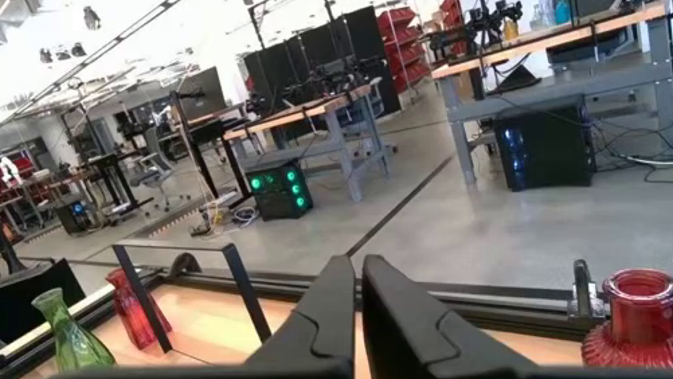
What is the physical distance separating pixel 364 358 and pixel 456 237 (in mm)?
2213

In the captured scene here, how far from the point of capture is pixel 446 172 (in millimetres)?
3646

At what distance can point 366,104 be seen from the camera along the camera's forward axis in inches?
144.89

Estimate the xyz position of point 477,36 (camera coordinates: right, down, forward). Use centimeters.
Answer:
(83.1, -90.1, 267.2)

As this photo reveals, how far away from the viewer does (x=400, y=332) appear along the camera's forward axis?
6.9cm

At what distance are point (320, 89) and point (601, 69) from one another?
6.474ft

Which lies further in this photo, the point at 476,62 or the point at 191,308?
the point at 476,62

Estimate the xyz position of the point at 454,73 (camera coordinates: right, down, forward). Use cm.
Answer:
(68.0, -67.0, 259.9)

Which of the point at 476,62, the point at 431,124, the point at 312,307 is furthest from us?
the point at 431,124

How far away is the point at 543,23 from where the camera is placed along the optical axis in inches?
99.32

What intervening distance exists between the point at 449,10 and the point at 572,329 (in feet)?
14.652

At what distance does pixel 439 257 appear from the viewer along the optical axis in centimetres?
237.3

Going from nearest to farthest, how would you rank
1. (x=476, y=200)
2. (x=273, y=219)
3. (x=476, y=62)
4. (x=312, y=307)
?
(x=312, y=307) → (x=476, y=62) → (x=476, y=200) → (x=273, y=219)

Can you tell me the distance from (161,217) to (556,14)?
13.702ft

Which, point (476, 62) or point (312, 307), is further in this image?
point (476, 62)

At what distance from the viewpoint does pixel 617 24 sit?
1.936 meters

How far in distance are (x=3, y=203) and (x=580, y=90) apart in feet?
17.427

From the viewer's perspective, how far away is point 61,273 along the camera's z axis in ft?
8.539

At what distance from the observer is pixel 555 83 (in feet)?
8.368

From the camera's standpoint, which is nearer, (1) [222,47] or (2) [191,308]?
(2) [191,308]

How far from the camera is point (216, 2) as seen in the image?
461.1 cm

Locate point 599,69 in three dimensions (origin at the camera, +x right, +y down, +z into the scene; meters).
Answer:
(1.425, -0.649, 2.476)

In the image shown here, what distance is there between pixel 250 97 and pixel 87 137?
6.945 ft
